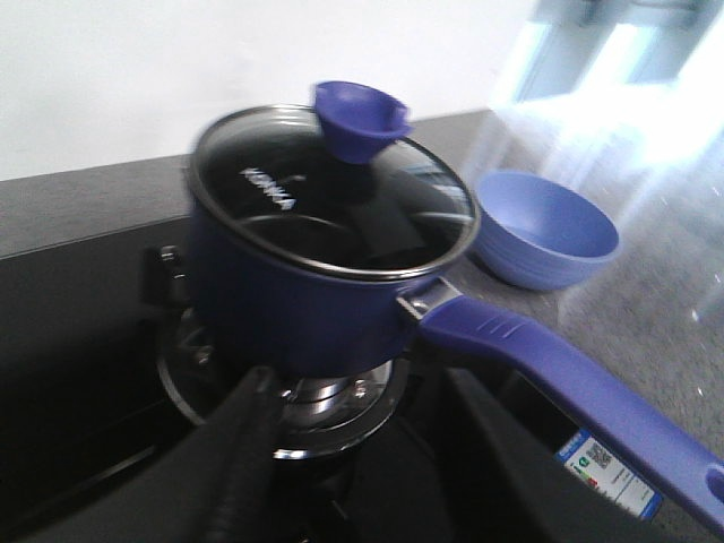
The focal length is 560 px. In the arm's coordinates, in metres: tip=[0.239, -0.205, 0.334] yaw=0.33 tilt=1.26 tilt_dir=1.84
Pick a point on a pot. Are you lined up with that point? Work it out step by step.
Pot: at (320, 251)
Spot straight below the gripper: below the image
Gap right in the image ≈ -0.004 m
Gap up in the image ≈ 0.131 m
Image right, in the arm's axes = (cos(yaw), sin(yaw)) = (cos(0.33), sin(0.33)) = (0.946, 0.324)
Image up, in the arm's axes = (-sin(yaw), cos(yaw)) = (-0.324, 0.946)
Move = gap right · image right + gap up · image up = -0.004 · (0.946, 0.324) + 0.131 · (-0.324, 0.946) = (-0.046, 0.123) m
New position = tip + move = (0.239, -0.205) + (-0.046, 0.123) = (0.193, -0.082) m
Length of the move = √((-0.046)² + 0.123²) = 0.131 m
Lined up (within 0.02 m)? 0.131 ≥ 0.02, so no
